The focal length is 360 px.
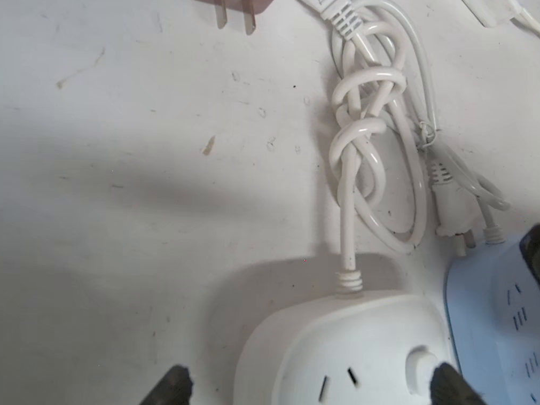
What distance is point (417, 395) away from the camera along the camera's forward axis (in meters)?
0.147

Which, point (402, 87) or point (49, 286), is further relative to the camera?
point (402, 87)

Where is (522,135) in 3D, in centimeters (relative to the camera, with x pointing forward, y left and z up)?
(30.1, -23.0, 5.6)

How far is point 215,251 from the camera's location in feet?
0.468

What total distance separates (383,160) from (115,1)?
0.145m

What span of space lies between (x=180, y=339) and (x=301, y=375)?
0.043 meters

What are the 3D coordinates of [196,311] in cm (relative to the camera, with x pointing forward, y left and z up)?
(13.7, 2.5, -3.6)

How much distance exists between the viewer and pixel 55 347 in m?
0.115

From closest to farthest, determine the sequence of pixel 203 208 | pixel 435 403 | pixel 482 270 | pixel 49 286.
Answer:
pixel 435 403, pixel 49 286, pixel 203 208, pixel 482 270

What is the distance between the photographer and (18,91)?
116 millimetres

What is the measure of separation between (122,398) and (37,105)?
3.50 inches

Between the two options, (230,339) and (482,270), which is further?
(482,270)

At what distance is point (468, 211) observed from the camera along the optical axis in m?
0.208

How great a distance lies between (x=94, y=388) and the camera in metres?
0.119

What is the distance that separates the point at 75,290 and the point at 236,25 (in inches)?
4.50

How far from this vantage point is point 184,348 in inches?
5.24

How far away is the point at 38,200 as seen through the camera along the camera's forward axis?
0.116 metres

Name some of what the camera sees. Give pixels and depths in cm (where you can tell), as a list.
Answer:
- light blue socket block (514, 335): 19.3 cm
- knotted cord (364, 123)
